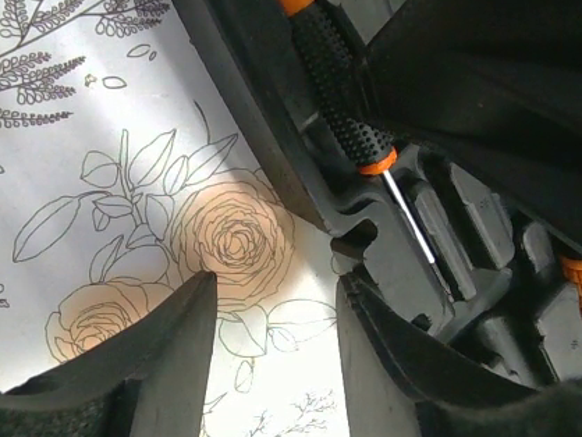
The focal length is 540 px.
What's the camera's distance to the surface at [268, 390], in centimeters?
16.5 centimeters
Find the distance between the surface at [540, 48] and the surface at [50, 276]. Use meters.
0.116 meters
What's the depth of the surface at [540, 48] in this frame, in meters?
0.082 meters
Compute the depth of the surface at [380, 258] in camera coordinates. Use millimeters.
138 millimeters
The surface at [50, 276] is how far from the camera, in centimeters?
13.2 centimeters
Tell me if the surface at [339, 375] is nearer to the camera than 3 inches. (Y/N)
N
